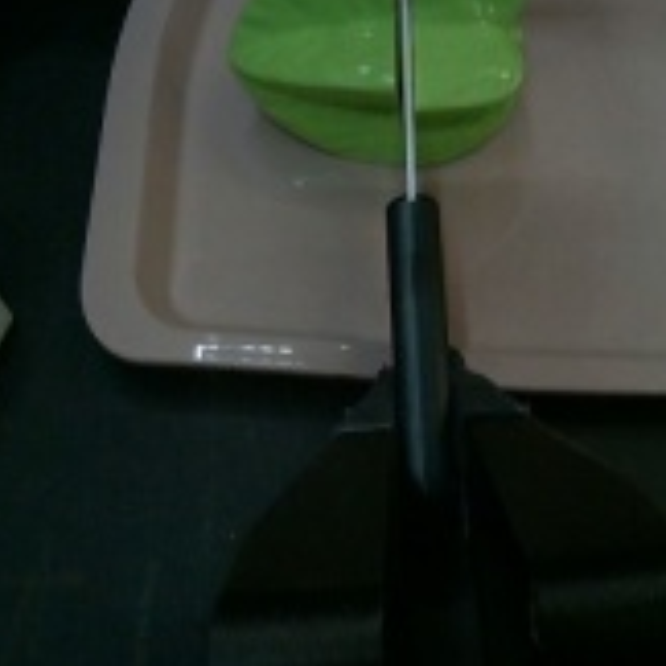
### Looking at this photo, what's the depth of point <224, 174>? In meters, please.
0.190 m or so.

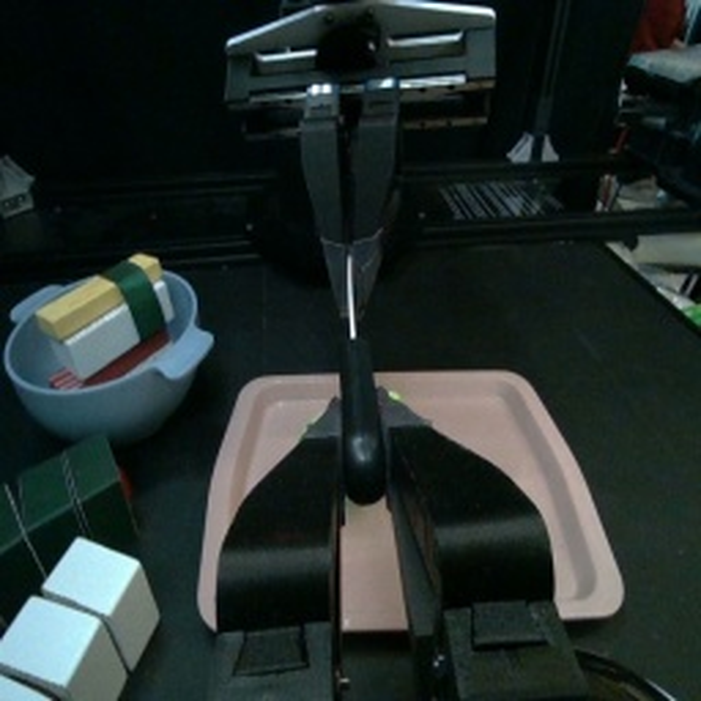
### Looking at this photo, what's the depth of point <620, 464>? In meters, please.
0.290 m or so.

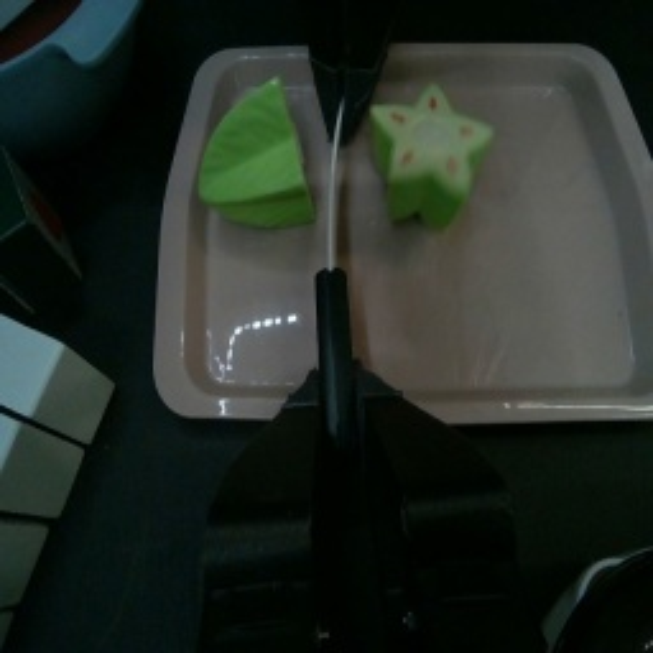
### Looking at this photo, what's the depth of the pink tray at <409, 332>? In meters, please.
0.176 m or so.

